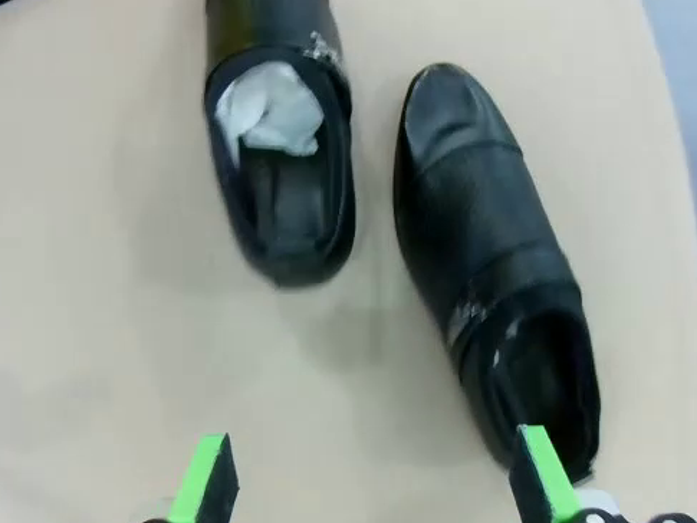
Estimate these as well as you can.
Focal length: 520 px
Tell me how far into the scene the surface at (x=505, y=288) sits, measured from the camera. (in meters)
Approximately 0.265 m
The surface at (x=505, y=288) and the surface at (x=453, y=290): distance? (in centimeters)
Approximately 3.6 cm
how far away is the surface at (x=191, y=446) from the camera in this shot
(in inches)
Approximately 13.7 in
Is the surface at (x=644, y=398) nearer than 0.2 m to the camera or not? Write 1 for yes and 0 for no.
0
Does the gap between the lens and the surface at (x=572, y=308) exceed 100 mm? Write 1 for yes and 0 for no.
1
